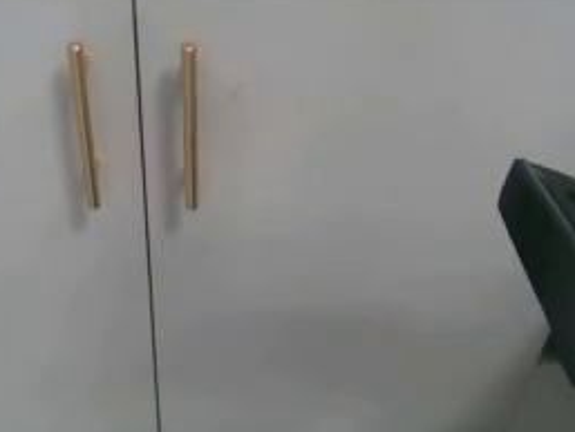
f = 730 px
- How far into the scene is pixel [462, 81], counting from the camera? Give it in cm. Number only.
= 58.6
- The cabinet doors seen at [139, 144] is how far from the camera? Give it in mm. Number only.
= 587
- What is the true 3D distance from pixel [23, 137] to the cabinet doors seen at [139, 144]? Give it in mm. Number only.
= 95
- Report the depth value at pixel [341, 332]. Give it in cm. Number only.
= 75.9
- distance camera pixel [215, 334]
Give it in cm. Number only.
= 74.4
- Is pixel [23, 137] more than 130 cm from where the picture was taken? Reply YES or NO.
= NO
